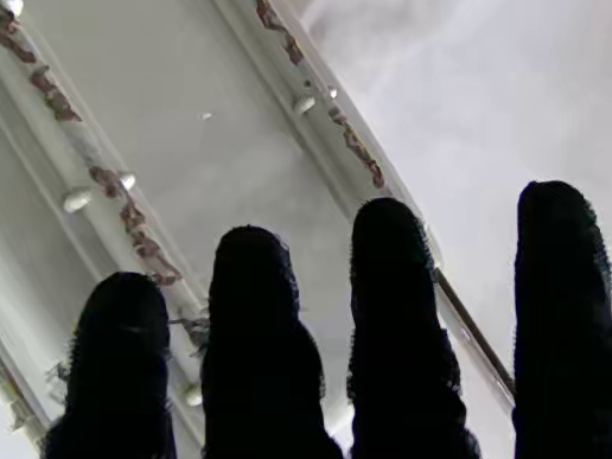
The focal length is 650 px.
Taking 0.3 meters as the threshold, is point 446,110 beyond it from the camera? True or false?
True.

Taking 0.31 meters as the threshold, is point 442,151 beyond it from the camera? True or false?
True.

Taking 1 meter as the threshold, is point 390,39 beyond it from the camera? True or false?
False.

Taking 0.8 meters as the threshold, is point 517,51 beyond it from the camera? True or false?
False.

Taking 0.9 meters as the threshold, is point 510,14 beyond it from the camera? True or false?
False.

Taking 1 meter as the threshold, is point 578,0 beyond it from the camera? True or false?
False.

